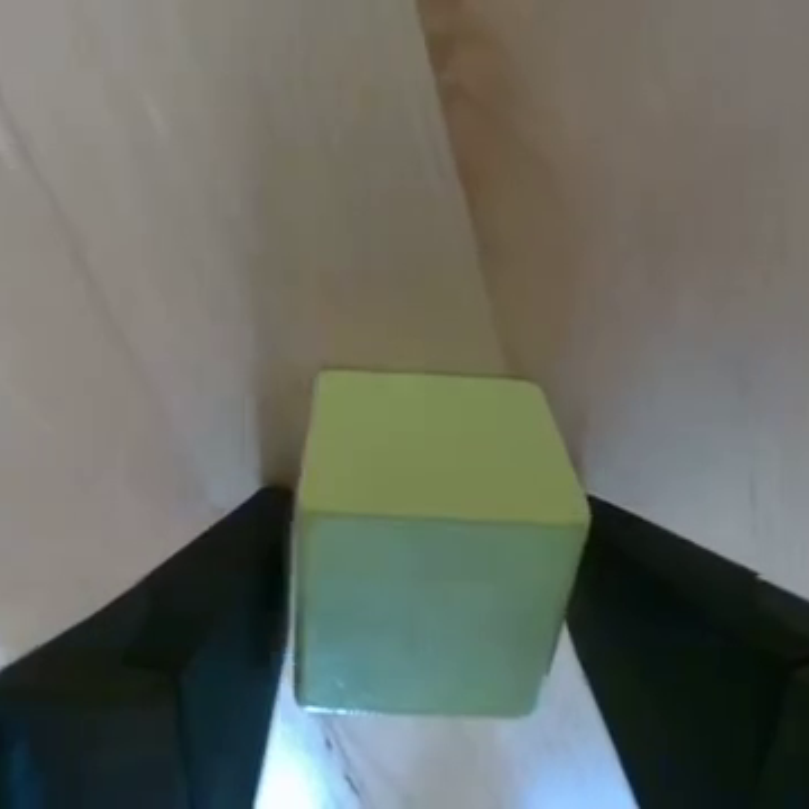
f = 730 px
What is the distance between the camera and the light green block?
A) 3 in
B) 5 in
C) 8 in
Answer: A
teleop here, will the light green block fit between the pads at 2.3 in open?
A) Yes
B) No
Answer: A
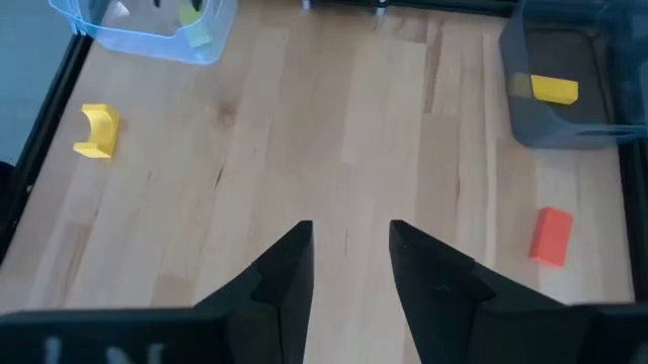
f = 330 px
What is the distance between the camera and the red block?
A) 38 in
B) 23 in
C) 14 in
D) 9 in
Answer: C
